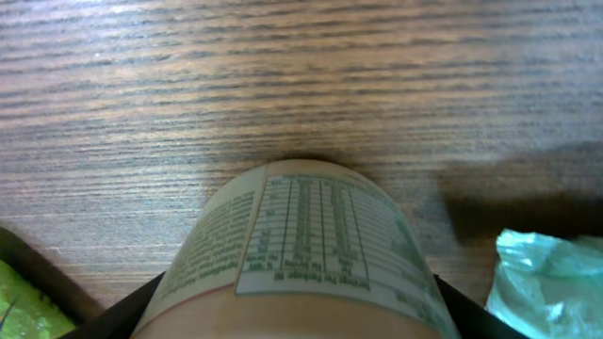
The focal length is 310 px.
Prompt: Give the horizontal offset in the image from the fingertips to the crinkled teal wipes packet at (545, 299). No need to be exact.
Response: 7 cm right

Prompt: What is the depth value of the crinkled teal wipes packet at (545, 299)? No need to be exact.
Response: roughly 8 cm

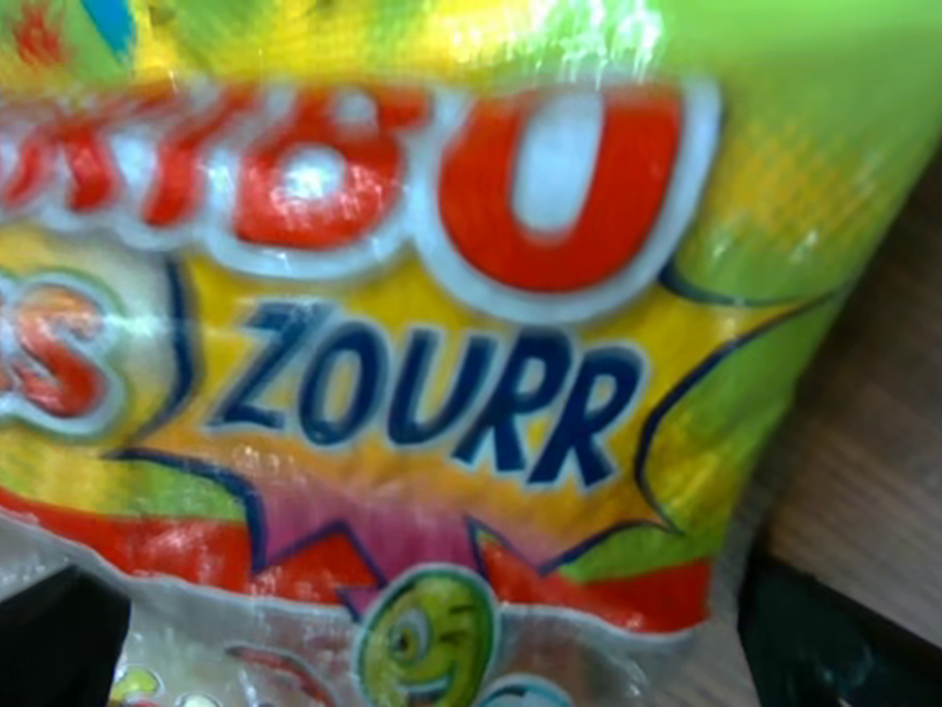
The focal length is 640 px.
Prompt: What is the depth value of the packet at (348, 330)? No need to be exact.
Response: roughly 6 cm

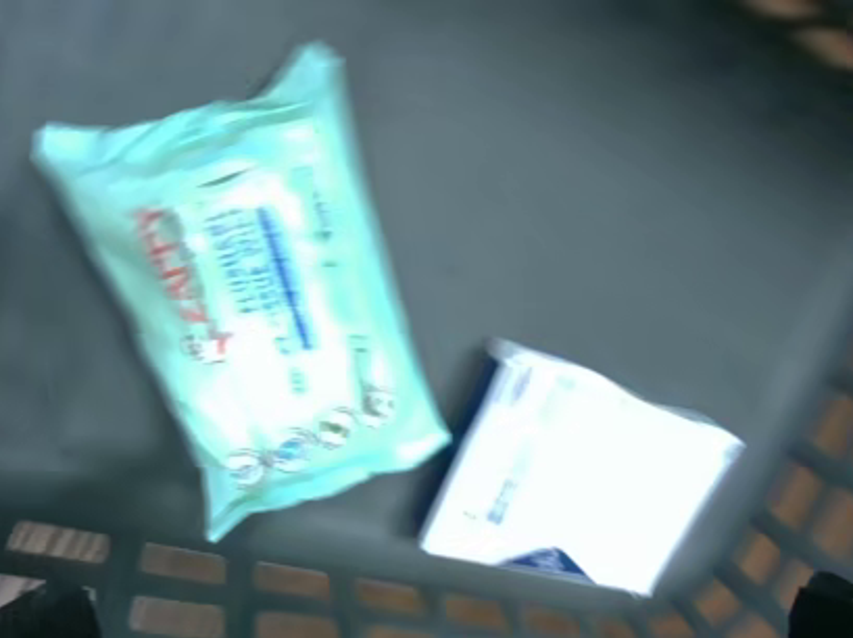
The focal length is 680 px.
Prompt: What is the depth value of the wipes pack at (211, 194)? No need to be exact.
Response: roughly 18 cm

